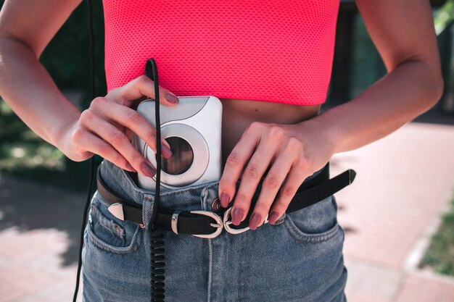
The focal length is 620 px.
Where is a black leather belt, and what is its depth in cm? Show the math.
Position in the image: (214, 219)
Edges: (116, 216), (353, 179)
Span in the image = √((353 − 116)² + (216 − 179)²) = 240 px
True span ≈ 29.5 cm
Depth = focal length × true span ÷ span in the image = 620 × 29.5 ÷ 240 = 76.2 cm
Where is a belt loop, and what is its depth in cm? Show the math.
Position in the image: (147, 210)
Edges: (146, 228), (148, 196)
Span in the image = √((148 − 146)² + (228 − 196)²) = 32 px
True span ≈ 3.9 cm
Depth = focal length × true span ÷ span in the image = 620 × 3.9 ÷ 32 = 75.6 cm
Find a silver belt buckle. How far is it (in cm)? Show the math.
Position in the image: (212, 224)
Edges: (191, 211), (220, 232)
Span in the image = √((220 − 191)² + (232 − 211)²) = 36 px
True span ≈ 4.3 cm
Depth = focal length × true span ÷ span in the image = 620 × 4.3 ÷ 36 = 74.1 cm
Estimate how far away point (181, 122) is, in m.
0.744
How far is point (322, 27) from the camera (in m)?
0.820
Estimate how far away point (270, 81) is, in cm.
78.3
